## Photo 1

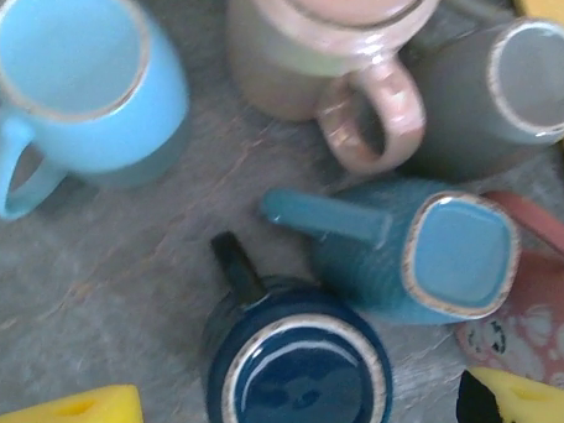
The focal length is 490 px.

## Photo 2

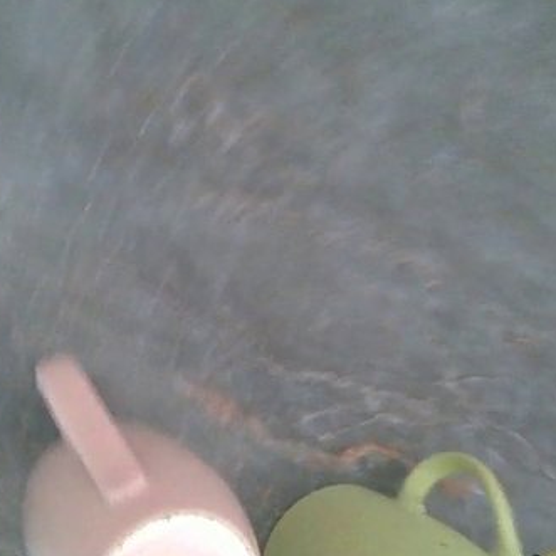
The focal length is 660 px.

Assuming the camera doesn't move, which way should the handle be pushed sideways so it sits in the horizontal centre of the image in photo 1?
Left.

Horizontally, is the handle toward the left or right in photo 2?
Left.

